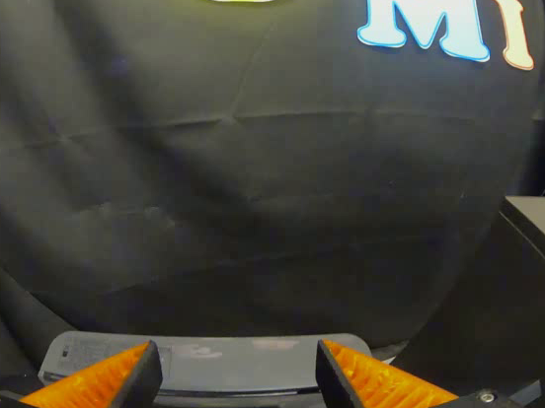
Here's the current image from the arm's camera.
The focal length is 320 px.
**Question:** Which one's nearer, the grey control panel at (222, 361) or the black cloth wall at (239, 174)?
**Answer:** grey control panel

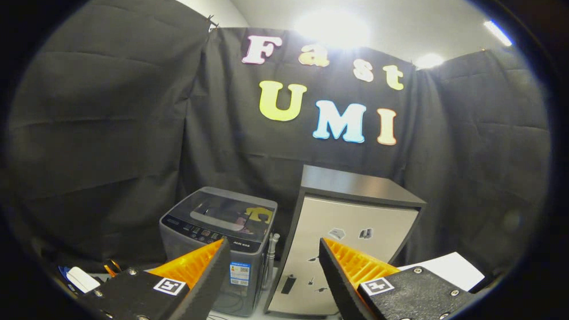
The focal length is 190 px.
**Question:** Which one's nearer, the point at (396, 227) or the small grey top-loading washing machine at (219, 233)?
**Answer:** point at (396, 227)

